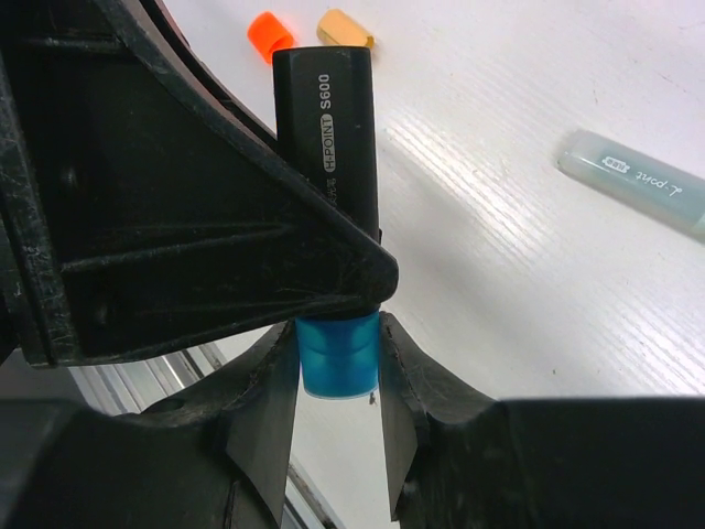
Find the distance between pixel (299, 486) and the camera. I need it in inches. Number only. 11
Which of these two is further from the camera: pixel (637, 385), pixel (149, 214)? pixel (637, 385)
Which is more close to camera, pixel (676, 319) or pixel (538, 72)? pixel (676, 319)
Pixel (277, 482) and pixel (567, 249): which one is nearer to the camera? pixel (277, 482)
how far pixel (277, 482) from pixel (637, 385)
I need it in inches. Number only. 8
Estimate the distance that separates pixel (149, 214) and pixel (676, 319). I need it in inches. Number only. 9
